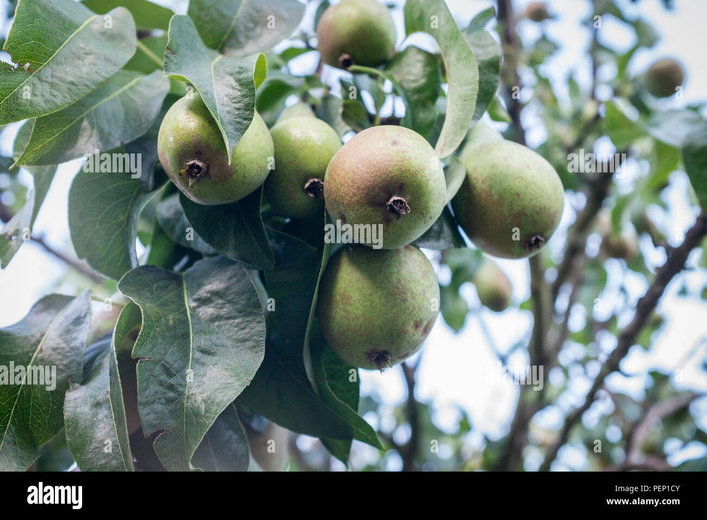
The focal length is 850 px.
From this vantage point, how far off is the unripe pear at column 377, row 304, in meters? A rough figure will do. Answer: 0.34 meters.
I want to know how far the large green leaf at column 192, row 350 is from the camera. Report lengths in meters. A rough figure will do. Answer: 0.33 meters.
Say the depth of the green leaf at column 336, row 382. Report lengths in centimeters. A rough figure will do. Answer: 38 centimeters.
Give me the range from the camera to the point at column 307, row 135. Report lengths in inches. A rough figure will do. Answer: 14 inches.
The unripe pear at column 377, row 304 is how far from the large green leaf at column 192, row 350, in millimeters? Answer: 75 millimeters.
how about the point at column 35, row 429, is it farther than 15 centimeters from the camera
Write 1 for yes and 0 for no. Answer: 1
